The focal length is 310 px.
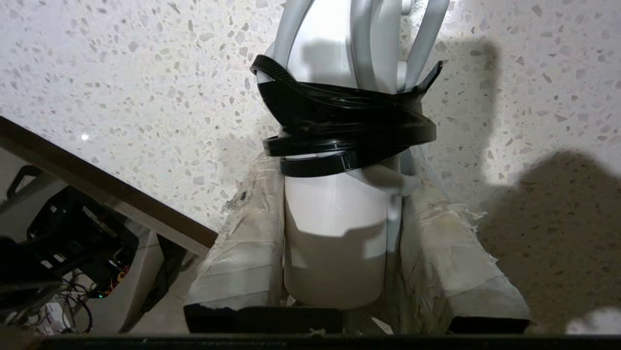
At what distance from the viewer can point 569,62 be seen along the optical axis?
13.0 centimetres

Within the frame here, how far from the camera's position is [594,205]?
144 millimetres

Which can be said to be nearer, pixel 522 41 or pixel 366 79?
pixel 366 79

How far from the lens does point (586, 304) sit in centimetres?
15.6

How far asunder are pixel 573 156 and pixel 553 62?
4.3 cm

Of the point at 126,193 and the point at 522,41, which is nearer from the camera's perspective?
the point at 522,41

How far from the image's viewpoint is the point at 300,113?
98 mm

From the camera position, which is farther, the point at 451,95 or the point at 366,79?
the point at 451,95

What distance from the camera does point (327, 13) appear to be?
0.301 feet

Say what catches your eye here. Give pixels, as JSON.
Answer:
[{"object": "black tie", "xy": [340, 122]}]

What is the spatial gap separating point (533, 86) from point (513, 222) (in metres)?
0.06

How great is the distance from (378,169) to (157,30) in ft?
0.43

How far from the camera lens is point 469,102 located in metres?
0.14

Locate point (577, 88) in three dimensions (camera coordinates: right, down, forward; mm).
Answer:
(114, -37, 132)

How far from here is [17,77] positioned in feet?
0.56

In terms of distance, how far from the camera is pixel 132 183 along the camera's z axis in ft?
0.58

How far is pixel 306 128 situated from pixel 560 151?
122 mm

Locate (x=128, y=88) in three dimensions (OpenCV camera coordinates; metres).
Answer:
(-0.097, -0.046, 0.164)
